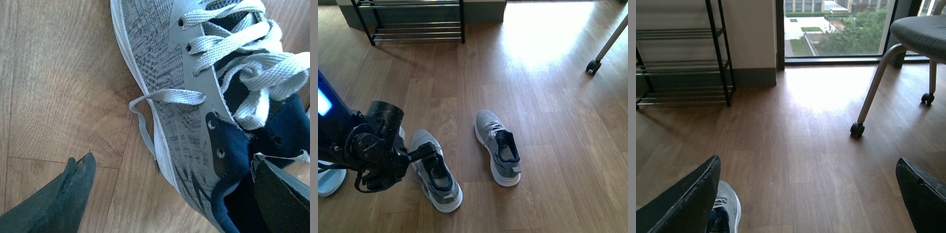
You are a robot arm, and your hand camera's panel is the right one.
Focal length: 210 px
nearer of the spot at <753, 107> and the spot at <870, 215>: The spot at <870, 215>.
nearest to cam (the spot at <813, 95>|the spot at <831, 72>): The spot at <813, 95>.
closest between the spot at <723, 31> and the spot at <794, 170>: The spot at <794, 170>.
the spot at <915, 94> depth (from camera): 123 centimeters.
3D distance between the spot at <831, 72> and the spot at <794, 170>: 99 centimeters.
